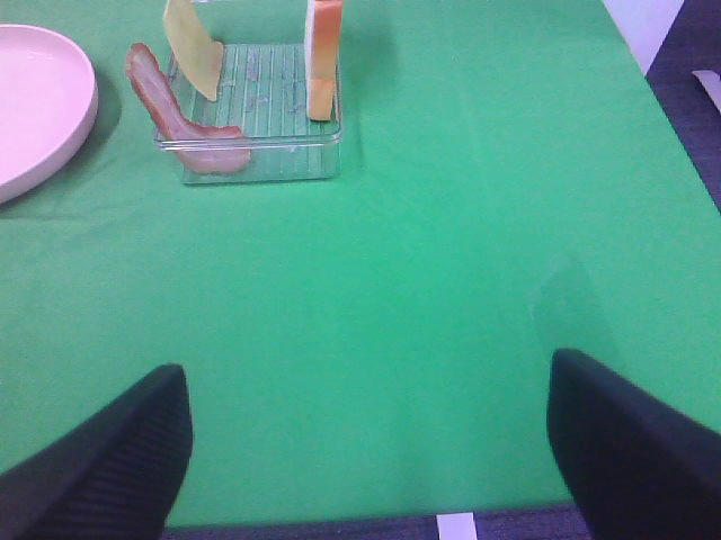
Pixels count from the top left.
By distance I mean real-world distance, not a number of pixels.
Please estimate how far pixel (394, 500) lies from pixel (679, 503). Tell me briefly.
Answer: The distance of pixel (394, 500) from pixel (679, 503) is about 25.7cm.
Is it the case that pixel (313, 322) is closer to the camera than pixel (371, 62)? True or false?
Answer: true
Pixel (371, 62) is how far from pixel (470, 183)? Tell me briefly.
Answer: The straight-line distance between pixel (470, 183) and pixel (371, 62) is 16.5cm.
